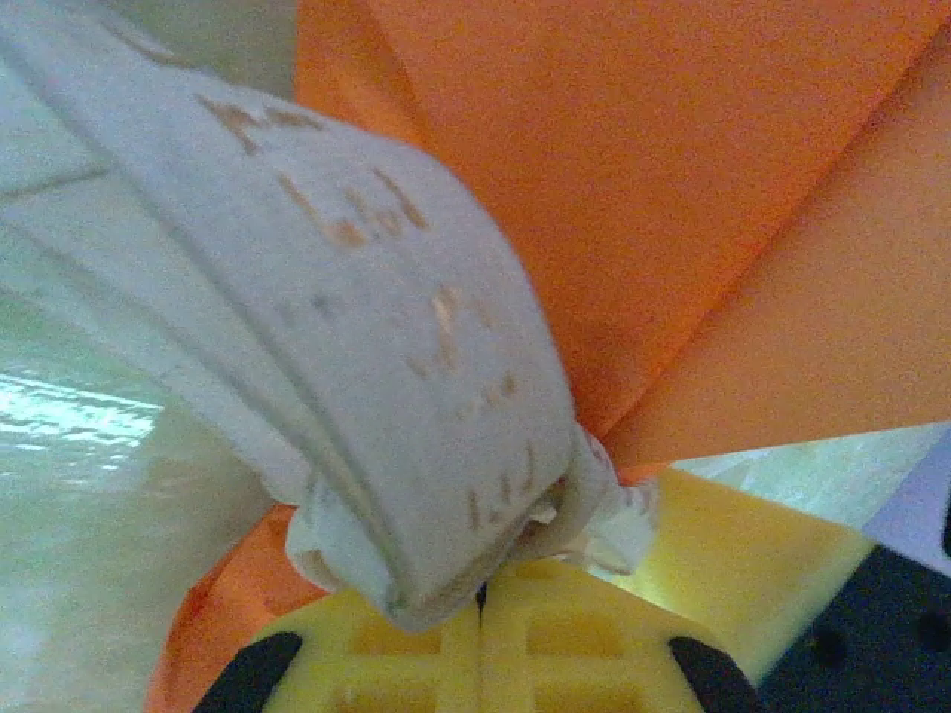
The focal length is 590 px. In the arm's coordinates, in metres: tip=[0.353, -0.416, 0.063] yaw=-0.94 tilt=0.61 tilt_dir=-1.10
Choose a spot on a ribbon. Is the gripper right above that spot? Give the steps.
Ribbon: pixel (372, 342)
Going straight down, the gripper lands at: (369, 401)
Error right in the image ≈ -0.019 m
Error up in the image ≈ 0.050 m
Image right, in the arm's axes = (cos(yaw), sin(yaw)) = (cos(-0.94), sin(-0.94)) = (0.590, -0.808)
Image up, in the arm's axes = (-sin(yaw), cos(yaw)) = (0.808, 0.590)
Move = error right · image right + error up · image up = -0.019 · (0.590, -0.808) + 0.050 · (0.808, 0.590) = (0.029, 0.045) m
Goal = tip + move = (0.353, -0.416) + (0.029, 0.045) = (0.382, -0.371) m
Length of the move = √(0.029² + 0.045²) = 0.054 m
Lined up (within 0.02 m)? 0.054 ≥ 0.02, so no
